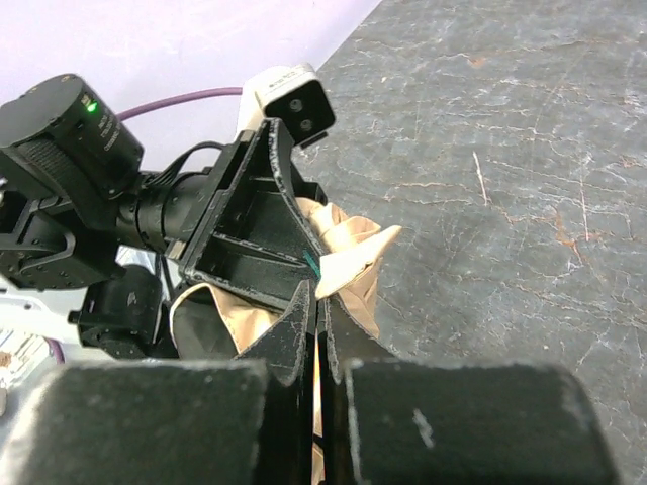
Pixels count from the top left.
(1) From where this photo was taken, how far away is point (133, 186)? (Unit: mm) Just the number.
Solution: 247
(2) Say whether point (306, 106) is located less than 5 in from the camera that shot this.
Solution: no
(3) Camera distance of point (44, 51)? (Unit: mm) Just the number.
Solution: 514
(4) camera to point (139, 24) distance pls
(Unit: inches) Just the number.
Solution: 22
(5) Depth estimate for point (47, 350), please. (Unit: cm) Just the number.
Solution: 68
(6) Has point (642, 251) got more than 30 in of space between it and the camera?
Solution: no
